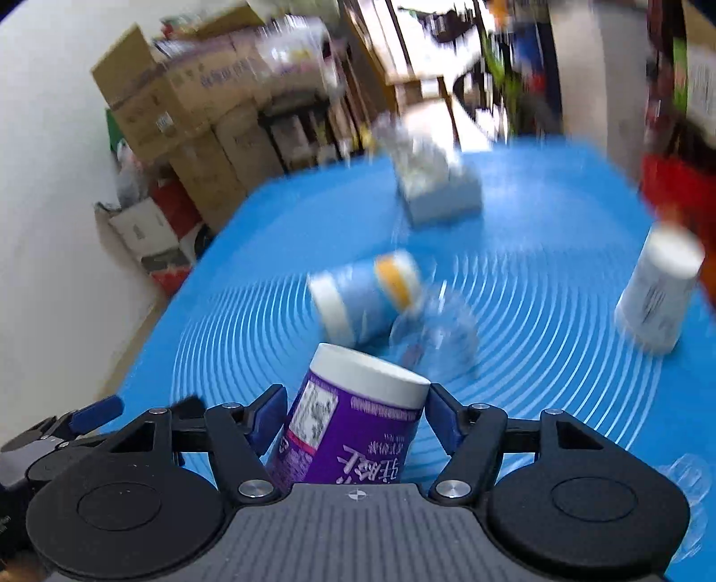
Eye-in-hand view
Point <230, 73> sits seven hundred six millimetres from the camera.
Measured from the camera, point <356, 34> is one thousand three hundred twenty-seven millimetres away.
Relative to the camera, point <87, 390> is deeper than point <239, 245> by four hundred twenty-five millimetres.
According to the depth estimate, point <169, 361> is three hundred seventy millimetres from the camera.
